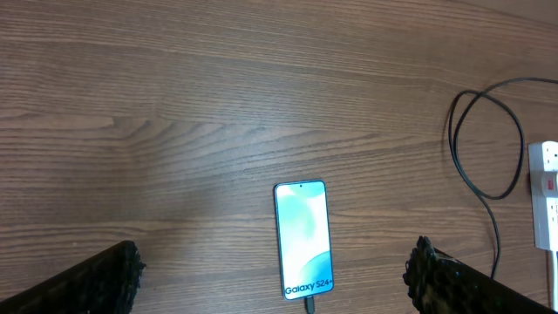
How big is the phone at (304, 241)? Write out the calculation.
True size ≈ 15.8 cm
Edges: (299, 182), (309, 296)
Apparent size = √((309 − 299)² + (296 − 182)²) = 114 px
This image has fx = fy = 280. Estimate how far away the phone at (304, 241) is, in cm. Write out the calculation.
Distance from the camera = focal length × true size ÷ apparent size = 280 × 15.8 ÷ 114 = 38.8 cm
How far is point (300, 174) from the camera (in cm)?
40.6
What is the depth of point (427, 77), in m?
0.491
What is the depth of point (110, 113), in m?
0.335
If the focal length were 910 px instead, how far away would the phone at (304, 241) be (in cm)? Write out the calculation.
Distance from the camera = focal length × true size ÷ apparent size = 910 × 15.8 ÷ 114 = 126.1 cm
